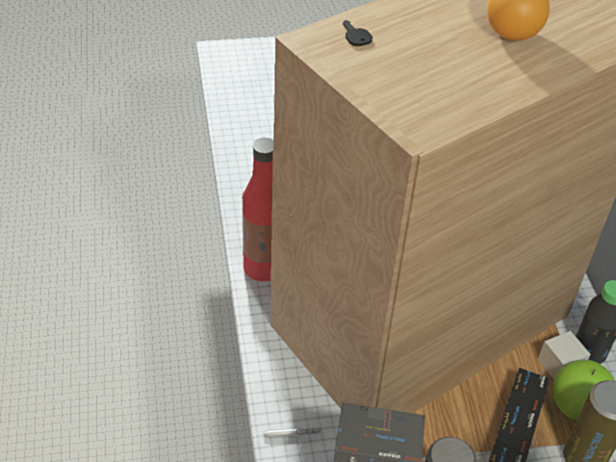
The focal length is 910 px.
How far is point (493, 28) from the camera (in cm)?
91.4
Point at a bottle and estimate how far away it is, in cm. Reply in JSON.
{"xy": [258, 214], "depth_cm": 120.5}
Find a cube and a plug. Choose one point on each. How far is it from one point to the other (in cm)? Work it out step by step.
Cube: pixel (561, 352), depth ≈ 118.4 cm
Plug: pixel (289, 432), depth ≈ 112.3 cm
Offset across the image ≈ 36.4 cm
Depth offset = 118.4 − 112.3 = 6.1 cm
Distance = √(offset across the image² + depth offset²) = √(36.4² + 6.1²) = 36.9 cm
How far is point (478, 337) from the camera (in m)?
1.134
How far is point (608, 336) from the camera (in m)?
1.178
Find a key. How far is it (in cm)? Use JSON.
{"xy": [357, 35], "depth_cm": 91.3}
